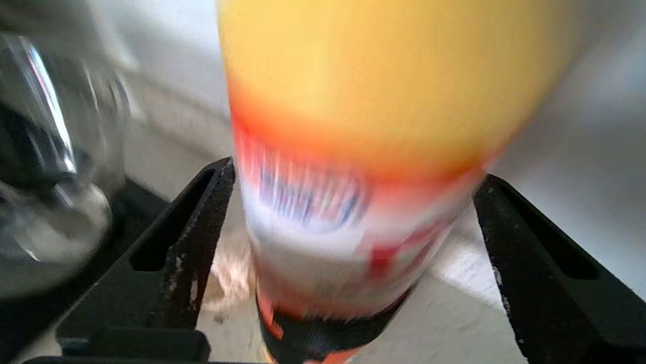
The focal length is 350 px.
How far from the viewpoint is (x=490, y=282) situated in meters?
0.22

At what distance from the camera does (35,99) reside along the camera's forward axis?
0.22m

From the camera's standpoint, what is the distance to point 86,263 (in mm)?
207

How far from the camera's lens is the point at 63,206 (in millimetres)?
199

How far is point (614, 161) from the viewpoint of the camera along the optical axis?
161mm

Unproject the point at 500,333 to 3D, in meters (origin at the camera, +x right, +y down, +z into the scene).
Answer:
(0.107, 0.091, 0.209)

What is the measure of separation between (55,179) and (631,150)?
30.2 centimetres

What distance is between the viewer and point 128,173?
251 millimetres

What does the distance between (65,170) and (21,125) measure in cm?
4.6

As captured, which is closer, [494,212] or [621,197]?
[494,212]

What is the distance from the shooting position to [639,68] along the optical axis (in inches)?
5.27

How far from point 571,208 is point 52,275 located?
0.29 metres

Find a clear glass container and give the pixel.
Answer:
[34,177]

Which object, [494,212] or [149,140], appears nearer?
[494,212]

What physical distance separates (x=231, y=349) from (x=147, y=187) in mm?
128

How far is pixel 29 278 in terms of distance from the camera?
193 millimetres

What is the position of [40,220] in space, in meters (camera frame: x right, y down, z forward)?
(-0.158, 0.022, 0.193)

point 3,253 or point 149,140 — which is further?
point 149,140
